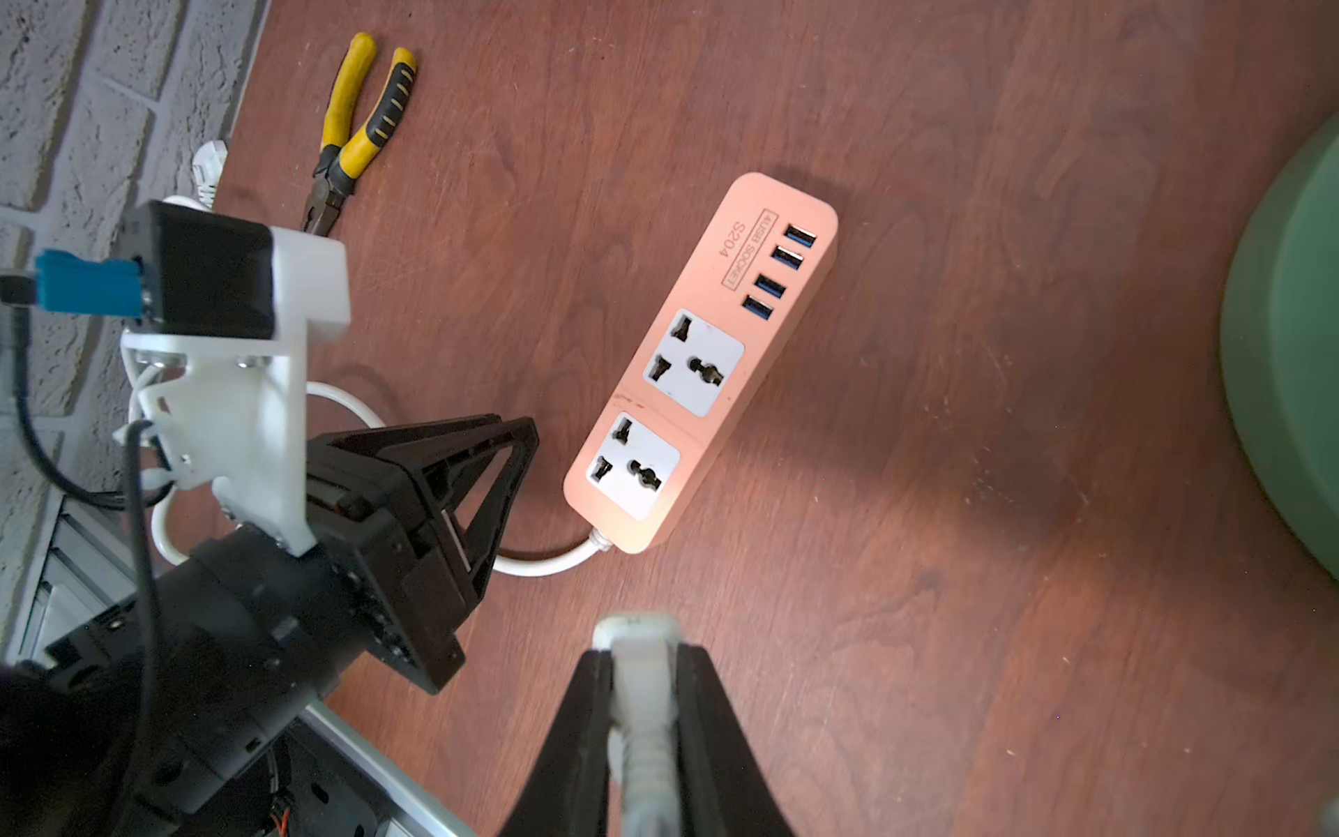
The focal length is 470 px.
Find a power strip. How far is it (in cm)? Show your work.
Position in the image: (755, 271)
Edges: (602, 533), (801, 192)
Span in pixels = sqrt((801 - 602)^2 + (533 - 192)^2) = 395 px
True span: about 16.3 cm
Depth = focal length * true span / span in pixels = 470 * 16.3 / 395 = 19.4 cm
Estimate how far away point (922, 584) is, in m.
0.193
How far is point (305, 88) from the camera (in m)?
0.361
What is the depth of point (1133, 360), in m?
0.177
